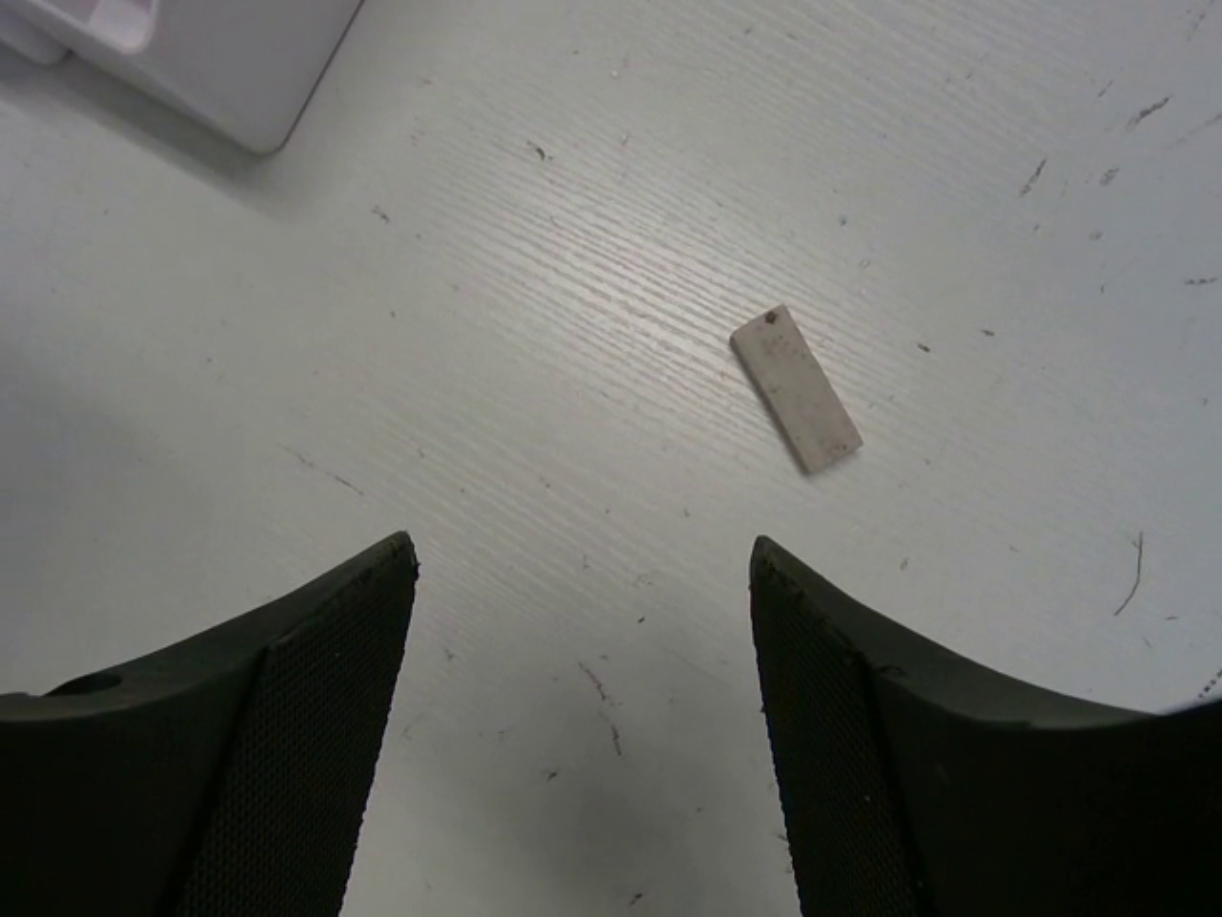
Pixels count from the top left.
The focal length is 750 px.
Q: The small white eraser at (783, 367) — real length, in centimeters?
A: 5
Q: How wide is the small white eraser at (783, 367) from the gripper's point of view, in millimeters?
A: 21
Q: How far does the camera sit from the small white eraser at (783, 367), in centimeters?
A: 25
